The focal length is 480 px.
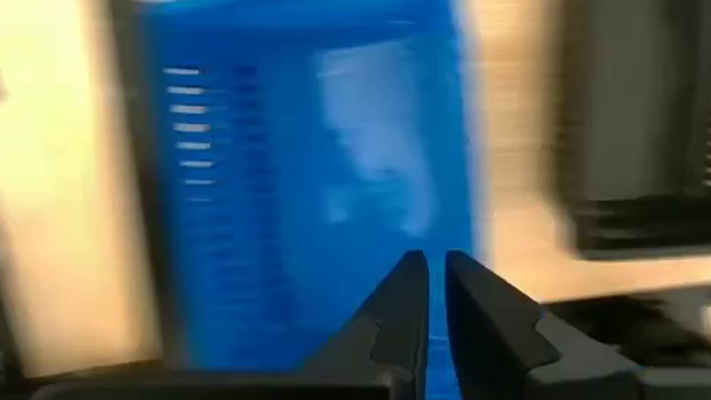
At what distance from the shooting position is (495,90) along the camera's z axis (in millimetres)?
235

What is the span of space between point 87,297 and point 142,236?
0.051m

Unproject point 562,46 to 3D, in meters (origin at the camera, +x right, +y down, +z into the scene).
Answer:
(0.105, -0.078, 0.232)

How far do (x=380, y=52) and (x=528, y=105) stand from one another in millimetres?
80

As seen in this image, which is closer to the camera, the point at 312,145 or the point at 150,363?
the point at 312,145

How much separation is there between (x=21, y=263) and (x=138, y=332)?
0.077m

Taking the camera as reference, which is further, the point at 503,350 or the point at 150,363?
the point at 150,363

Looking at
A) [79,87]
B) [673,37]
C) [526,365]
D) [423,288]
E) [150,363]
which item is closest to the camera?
[526,365]

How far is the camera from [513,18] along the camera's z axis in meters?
0.230

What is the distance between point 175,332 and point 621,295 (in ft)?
0.883

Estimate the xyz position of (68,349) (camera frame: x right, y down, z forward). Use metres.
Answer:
(-0.173, 0.090, 0.308)

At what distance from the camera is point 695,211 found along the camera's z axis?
25.0 centimetres

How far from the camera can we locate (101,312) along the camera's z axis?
304 millimetres

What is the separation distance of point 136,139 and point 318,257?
0.125 meters

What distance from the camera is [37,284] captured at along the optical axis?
300mm

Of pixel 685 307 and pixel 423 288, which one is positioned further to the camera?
pixel 685 307

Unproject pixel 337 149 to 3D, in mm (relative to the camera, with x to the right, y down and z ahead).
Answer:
(-9, -26, 254)

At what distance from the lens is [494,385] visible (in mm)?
74

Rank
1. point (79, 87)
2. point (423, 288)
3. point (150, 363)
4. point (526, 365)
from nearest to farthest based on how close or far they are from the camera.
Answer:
1. point (526, 365)
2. point (423, 288)
3. point (79, 87)
4. point (150, 363)

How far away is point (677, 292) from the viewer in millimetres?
258

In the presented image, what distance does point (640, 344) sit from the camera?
25.4 cm

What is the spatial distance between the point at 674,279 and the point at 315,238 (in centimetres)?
21.3

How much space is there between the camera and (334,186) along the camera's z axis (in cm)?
25.9
